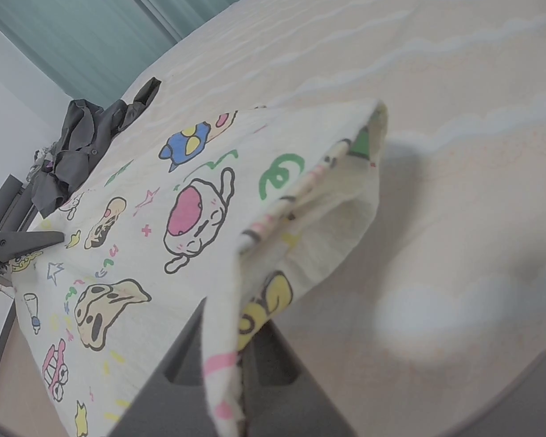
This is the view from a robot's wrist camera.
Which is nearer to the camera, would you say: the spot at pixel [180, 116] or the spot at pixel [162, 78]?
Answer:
The spot at pixel [180, 116]
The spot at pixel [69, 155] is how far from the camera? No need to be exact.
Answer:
40 cm
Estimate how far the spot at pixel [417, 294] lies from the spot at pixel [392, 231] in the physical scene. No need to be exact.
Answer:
3 cm
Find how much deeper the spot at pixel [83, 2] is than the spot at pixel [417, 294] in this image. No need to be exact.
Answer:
77 cm
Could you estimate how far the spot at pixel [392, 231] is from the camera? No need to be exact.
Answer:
9 cm
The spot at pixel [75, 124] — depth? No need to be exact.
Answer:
46 cm
